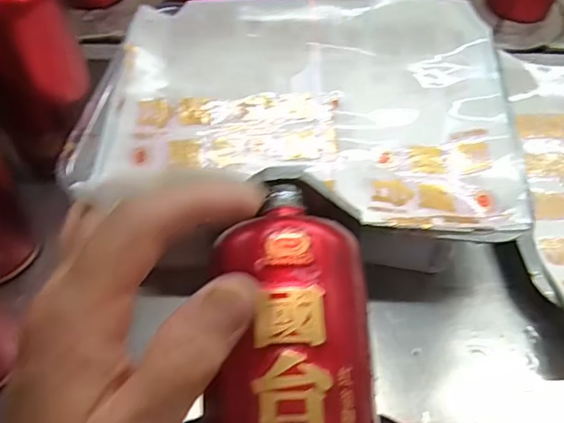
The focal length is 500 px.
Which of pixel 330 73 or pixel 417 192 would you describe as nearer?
pixel 417 192

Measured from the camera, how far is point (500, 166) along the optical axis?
376mm

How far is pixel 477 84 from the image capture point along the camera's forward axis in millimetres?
443

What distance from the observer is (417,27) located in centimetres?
48.7

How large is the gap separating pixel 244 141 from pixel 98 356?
27.9 centimetres

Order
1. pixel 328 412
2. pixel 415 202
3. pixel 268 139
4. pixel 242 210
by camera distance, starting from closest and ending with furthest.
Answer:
pixel 242 210 < pixel 328 412 < pixel 415 202 < pixel 268 139

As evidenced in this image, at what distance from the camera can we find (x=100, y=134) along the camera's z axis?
406 millimetres

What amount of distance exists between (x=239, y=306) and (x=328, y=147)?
0.877ft

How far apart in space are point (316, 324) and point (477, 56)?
356 millimetres

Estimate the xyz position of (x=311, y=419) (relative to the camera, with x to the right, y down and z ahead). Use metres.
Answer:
(0.012, 0.086, 0.204)

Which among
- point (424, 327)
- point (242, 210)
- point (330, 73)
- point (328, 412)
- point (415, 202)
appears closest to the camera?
point (242, 210)

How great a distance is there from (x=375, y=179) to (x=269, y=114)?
111 millimetres

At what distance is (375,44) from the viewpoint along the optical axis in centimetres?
48.3

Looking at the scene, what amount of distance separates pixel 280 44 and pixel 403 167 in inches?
7.06

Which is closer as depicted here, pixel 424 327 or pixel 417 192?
pixel 417 192

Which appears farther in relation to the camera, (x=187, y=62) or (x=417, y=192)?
(x=187, y=62)

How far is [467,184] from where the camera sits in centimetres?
37.5

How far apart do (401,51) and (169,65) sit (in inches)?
8.58

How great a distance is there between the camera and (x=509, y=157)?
1.244 feet

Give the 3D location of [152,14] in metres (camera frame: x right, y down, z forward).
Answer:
(-0.125, -0.191, 0.498)

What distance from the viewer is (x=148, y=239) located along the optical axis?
159 millimetres

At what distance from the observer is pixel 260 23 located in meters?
0.492

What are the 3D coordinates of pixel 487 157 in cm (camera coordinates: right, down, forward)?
(16.0, -4.2, 38.5)
